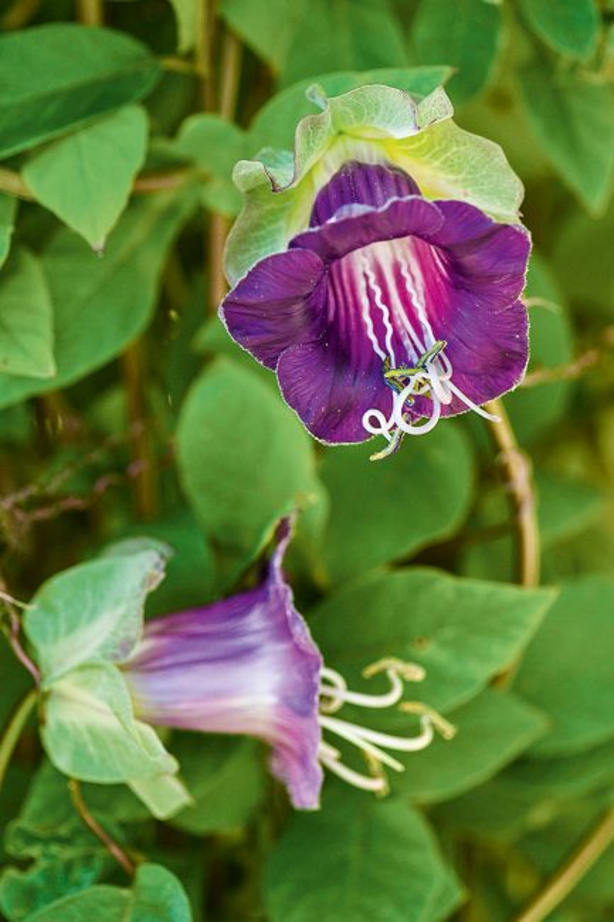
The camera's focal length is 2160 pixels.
[request] I'd like the distance from the camera to the purple flower at column 267, row 685. (in centimeters) A rough figure will do. Format: JSON
[reply] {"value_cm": 40}
[request] Of the two, point column 141, row 467 and the green sepal at column 365, row 141, which one is farther back? Format: JSON
[reply] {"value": "point column 141, row 467"}
[request] Depth to point column 387, row 362, please. (in centimeters) A rough figure will do. Format: JSON
[reply] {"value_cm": 38}
[request] I'd like the distance from the camera to point column 91, row 392. (in centimeters) A rough figure will do. Format: JSON
[reply] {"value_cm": 52}
[request] Tell me the distance from the viewpoint to point column 202, row 508. (in centimeters) A rough figure will do. Format: JSON
[reply] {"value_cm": 45}
